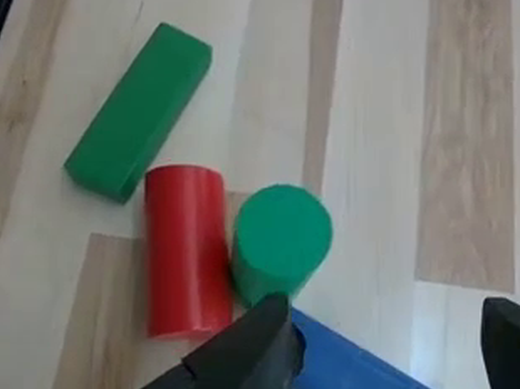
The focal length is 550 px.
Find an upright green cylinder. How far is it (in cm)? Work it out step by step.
Pixel: (282, 238)
Edge pixels: (234, 246), (329, 246)
Size in the image = 329 - 234 = 95 px
Actual size ≈ 2.8 cm
Depth = focal length · actual size / size in the image = 550 · 2.8 / 95 = 16.2 cm
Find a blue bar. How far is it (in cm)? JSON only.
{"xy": [366, 386], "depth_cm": 19.8}
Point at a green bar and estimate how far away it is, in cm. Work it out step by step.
Pixel: (140, 109)
Edge pixels: (109, 94), (170, 132)
Size in the image = √((170 - 109)² + (132 - 94)²) = 72 px
Actual size ≈ 2.7 cm
Depth = focal length · actual size / size in the image = 550 · 2.7 / 72 = 20.6 cm
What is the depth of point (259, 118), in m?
0.238
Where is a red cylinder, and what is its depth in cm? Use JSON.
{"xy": [185, 247], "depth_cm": 18.8}
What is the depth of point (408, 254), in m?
0.233
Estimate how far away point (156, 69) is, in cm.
22.0
